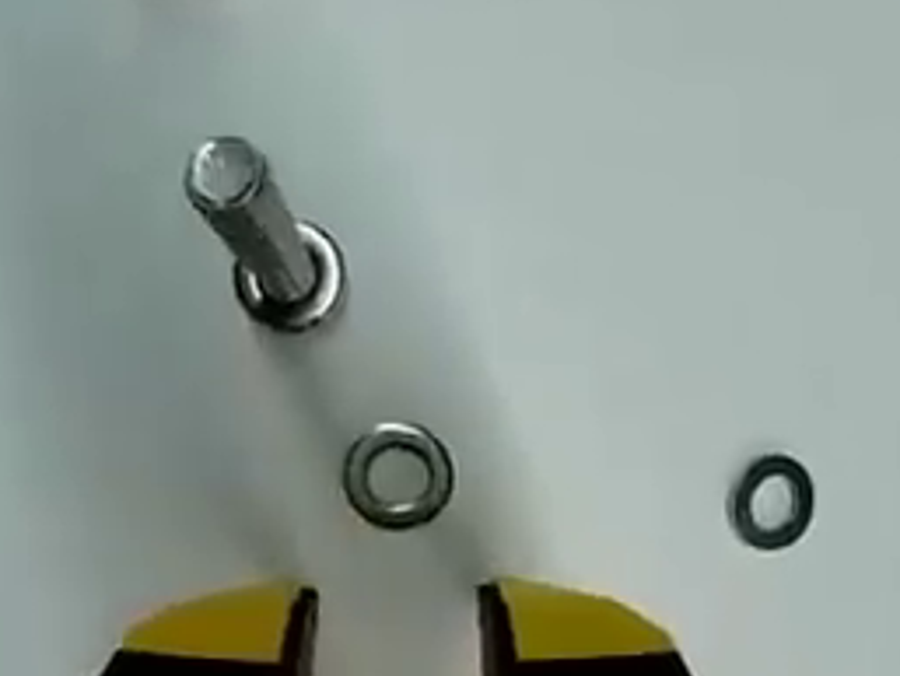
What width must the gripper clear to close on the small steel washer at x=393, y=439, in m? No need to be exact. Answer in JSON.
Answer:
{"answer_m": 0.02}
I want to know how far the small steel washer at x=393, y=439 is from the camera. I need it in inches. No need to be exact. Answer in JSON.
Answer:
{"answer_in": 5}
